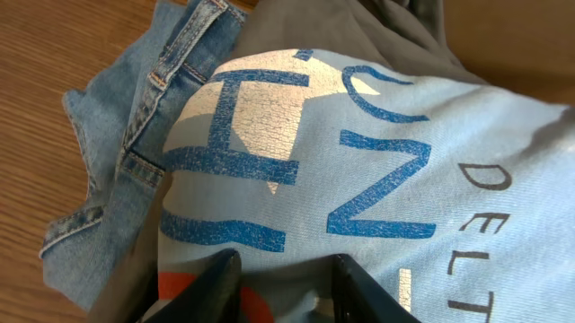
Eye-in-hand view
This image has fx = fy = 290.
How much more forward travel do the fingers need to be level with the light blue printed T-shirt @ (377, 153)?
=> 25 millimeters
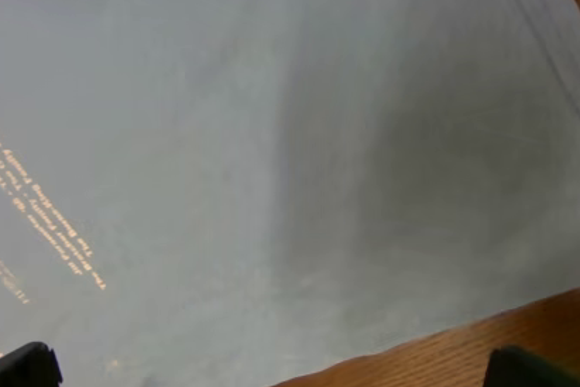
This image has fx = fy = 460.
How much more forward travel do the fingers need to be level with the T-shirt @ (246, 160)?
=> 129 millimeters
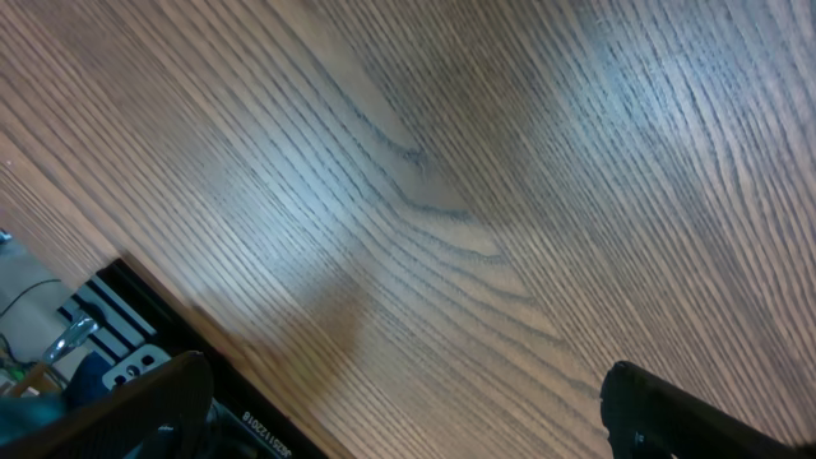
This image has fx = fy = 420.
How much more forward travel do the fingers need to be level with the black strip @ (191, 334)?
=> 153 millimeters
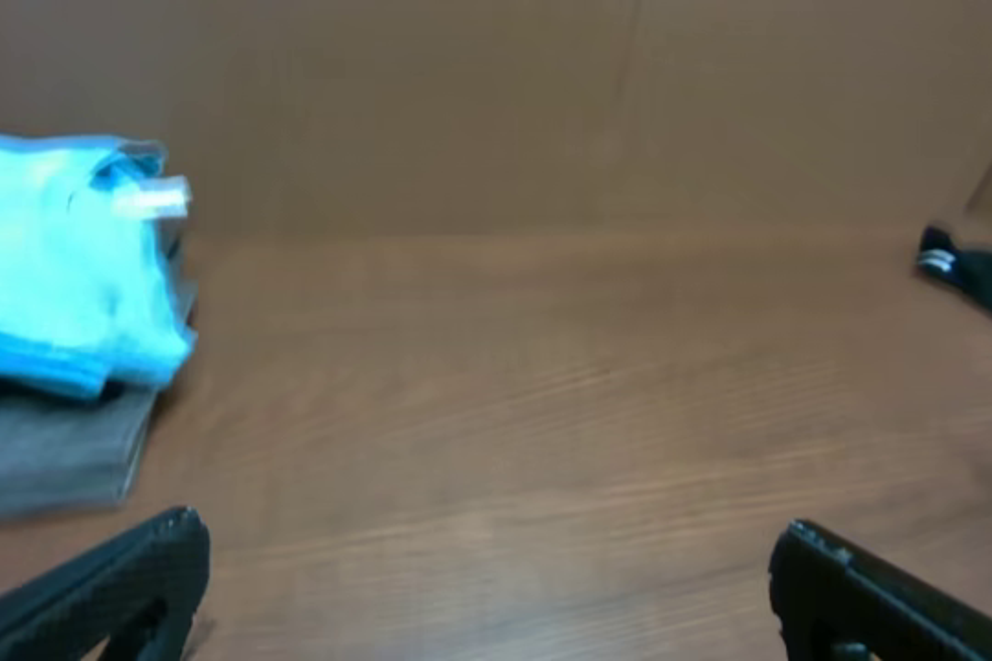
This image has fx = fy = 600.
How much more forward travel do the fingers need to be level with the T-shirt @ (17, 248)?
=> 262 millimeters
